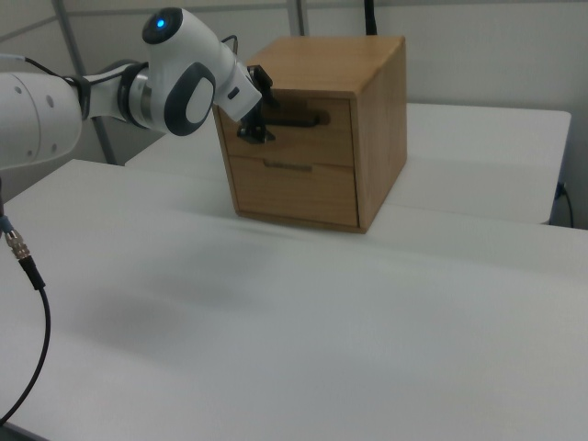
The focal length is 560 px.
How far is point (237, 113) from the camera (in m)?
0.913
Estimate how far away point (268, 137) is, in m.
1.093
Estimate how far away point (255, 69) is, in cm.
104.1
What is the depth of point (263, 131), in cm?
106.2
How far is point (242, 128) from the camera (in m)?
1.020
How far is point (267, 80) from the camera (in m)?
1.074
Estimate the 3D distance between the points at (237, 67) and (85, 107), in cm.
24.8
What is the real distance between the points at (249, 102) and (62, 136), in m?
0.331
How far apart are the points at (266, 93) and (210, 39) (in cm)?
22.8
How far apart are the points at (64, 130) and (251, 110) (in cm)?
41.8
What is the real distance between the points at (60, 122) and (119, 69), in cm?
25.1
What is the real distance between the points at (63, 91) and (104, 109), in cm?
19.6
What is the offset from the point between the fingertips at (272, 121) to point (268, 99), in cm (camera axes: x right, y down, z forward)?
-0.7, -4.1, -1.5
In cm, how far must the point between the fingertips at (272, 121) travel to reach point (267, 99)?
4.4
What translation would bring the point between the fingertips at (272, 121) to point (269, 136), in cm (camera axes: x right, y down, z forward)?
-0.4, 3.4, -3.1
